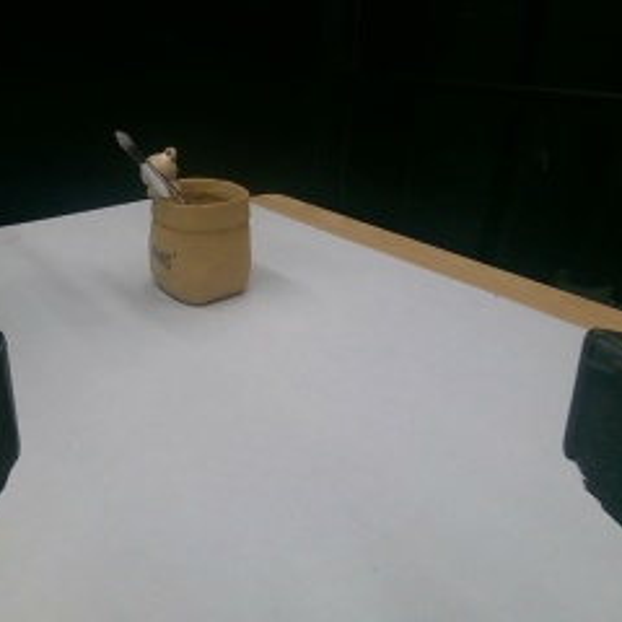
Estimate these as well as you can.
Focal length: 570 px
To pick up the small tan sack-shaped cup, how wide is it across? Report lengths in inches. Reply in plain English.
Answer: The small tan sack-shaped cup is roughly 2.9in across.
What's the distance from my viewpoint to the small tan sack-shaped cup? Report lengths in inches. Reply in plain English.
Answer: The small tan sack-shaped cup lies at roughly 15.6in from the camera.
